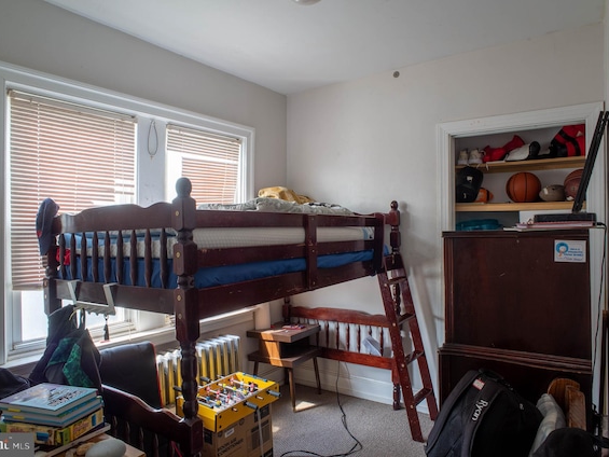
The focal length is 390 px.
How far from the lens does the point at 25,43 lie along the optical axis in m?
2.02

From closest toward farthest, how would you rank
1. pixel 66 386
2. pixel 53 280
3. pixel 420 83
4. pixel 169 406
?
pixel 66 386, pixel 53 280, pixel 169 406, pixel 420 83

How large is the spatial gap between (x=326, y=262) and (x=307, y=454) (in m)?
1.25

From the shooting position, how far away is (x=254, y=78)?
3272 millimetres

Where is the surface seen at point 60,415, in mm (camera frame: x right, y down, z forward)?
(-817, 627, 1325)

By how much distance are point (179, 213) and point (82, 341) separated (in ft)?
2.63

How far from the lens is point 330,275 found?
2.24m

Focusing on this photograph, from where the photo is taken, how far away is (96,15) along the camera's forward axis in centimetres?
224

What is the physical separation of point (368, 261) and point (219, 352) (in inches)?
49.0

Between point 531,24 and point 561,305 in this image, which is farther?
point 531,24

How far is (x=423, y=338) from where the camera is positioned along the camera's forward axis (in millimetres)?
3024

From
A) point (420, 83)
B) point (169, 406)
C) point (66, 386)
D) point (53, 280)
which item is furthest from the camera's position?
point (420, 83)

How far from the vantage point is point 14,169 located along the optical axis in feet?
6.61

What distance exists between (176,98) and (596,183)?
9.02ft

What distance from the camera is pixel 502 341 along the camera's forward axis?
181 cm

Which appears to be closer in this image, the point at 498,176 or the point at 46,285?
the point at 46,285

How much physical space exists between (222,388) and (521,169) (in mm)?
2786

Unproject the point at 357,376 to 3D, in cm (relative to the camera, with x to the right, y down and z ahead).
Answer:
(45, 125, 333)

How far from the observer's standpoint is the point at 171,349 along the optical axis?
8.73 feet

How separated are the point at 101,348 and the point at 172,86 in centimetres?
176

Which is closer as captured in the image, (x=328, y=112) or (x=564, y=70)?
(x=564, y=70)

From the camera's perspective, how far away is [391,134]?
317 cm

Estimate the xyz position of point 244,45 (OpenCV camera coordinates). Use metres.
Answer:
(-0.41, -1.23, 2.66)
